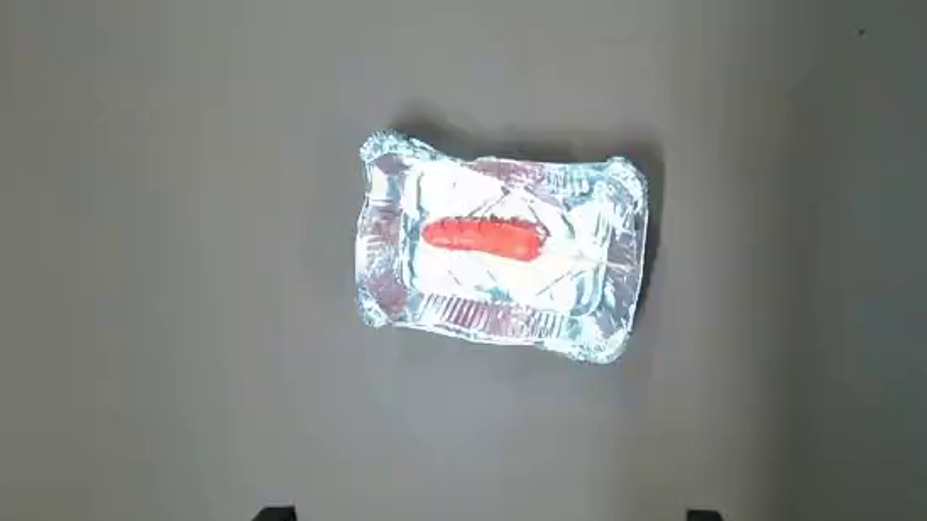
Q: From the tips of the fingers, how far is it to the aluminum foil pan at 384,173?
A: ~16.2 inches.
